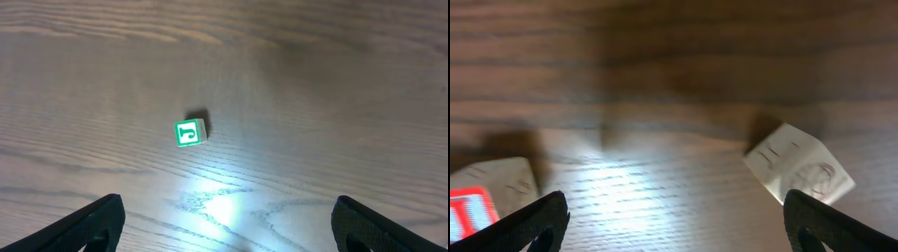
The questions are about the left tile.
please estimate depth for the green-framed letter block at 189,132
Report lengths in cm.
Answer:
approximately 26.8 cm
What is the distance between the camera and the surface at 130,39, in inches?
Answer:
approximately 12.3 in
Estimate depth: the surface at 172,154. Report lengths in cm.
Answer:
approximately 30.9 cm
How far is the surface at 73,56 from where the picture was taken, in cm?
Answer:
approximately 32.8 cm
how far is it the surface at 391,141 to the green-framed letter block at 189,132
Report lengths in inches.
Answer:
approximately 9.3 in
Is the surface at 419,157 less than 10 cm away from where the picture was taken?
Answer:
no
